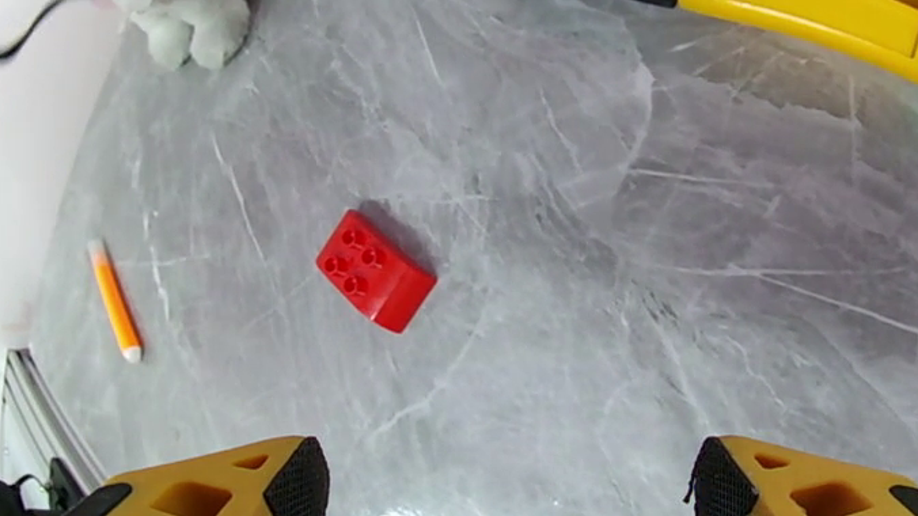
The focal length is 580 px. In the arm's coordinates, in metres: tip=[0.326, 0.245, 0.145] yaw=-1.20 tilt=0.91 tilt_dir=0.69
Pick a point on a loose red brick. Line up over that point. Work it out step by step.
Loose red brick: pixel (375, 269)
Going straight down, the gripper lands at: (643, 425)
Gap right in the image ≈ -0.116 m
Gap up in the image ≈ 0.072 m
Image right, in the arm's axes = (cos(yaw), sin(yaw)) = (cos(-1.20), sin(-1.20)) = (0.362, -0.932)
Image up, in the arm's axes = (-sin(yaw), cos(yaw)) = (0.932, 0.362)
Move = gap right × image right + gap up × image up = -0.116 × (0.362, -0.932) + 0.072 × (0.932, 0.362) = (0.025, 0.134) m
Target = tip + move = (0.326, 0.245) + (0.025, 0.134) = (0.351, 0.379) m
Distance to move = √(0.025² + 0.134²) = 0.136 m
Lined up to begin with (within 0.02 m)? 0.136 ≥ 0.02, so no
